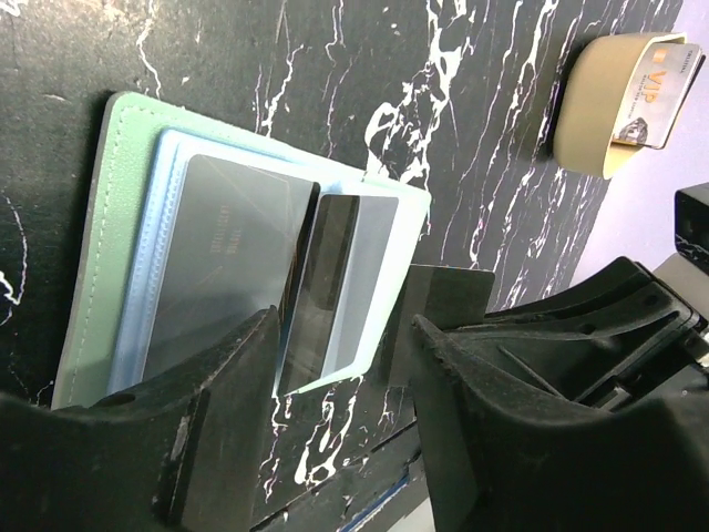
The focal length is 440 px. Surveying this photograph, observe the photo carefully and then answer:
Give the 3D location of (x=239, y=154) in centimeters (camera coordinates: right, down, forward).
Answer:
(-3.1, -3.4, 12.8)

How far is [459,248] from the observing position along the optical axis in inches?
11.29

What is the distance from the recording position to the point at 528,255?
0.416m

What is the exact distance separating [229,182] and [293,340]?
74mm

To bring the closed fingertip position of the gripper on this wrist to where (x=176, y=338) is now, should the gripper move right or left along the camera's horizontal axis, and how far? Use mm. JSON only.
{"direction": "left", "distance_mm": 50}

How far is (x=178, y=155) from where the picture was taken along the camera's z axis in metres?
0.113

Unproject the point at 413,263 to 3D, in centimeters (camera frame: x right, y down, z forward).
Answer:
(3.7, -0.3, 24.3)

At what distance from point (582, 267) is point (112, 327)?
0.677m

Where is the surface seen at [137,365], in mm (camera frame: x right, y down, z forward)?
(-61, 28, 126)

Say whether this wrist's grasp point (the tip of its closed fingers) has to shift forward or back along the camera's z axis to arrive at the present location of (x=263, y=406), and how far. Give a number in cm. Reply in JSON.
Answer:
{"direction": "back", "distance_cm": 2.3}

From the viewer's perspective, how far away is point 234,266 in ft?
0.455

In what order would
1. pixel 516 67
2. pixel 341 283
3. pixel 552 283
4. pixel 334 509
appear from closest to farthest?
pixel 341 283, pixel 516 67, pixel 334 509, pixel 552 283

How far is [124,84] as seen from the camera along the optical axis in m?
0.104

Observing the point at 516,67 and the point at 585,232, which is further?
the point at 585,232

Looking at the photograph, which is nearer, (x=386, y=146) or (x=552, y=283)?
(x=386, y=146)

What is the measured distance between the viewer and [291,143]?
150mm

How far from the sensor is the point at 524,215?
36.5cm

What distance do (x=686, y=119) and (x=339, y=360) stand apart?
0.612 m

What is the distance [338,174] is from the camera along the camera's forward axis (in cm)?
16.9

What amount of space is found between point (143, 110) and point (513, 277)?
0.365 m

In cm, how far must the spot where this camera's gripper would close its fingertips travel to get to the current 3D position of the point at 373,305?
6.3

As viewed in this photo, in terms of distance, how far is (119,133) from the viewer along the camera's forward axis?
4.07 inches

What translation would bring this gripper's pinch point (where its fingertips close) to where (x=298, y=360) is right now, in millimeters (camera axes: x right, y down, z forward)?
(-18, 19, 31)

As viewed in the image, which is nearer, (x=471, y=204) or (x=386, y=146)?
(x=386, y=146)

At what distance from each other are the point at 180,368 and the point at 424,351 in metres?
0.062

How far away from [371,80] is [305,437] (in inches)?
6.90

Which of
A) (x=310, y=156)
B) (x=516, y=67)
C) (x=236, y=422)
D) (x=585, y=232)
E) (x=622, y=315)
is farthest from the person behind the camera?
(x=585, y=232)
